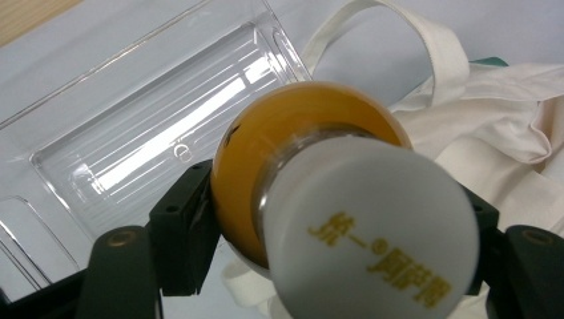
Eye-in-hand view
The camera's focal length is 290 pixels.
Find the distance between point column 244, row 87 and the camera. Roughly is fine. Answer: 28 cm.
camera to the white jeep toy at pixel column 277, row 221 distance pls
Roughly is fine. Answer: No white jeep toy visible.
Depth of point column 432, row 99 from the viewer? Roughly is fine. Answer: 20 cm.
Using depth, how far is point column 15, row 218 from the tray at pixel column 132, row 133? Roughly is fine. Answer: 14 cm.
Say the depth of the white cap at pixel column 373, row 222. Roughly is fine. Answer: 5 cm.
